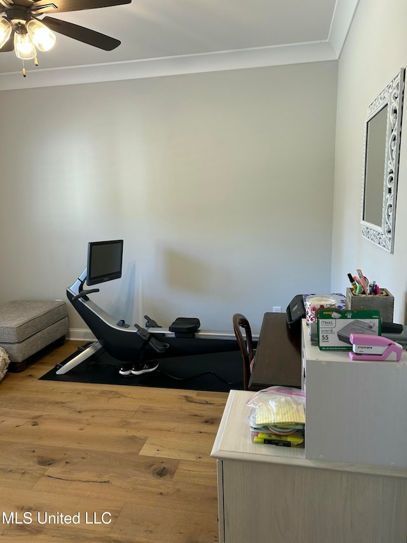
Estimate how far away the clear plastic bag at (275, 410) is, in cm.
118.9
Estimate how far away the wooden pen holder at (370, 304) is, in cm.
131.1
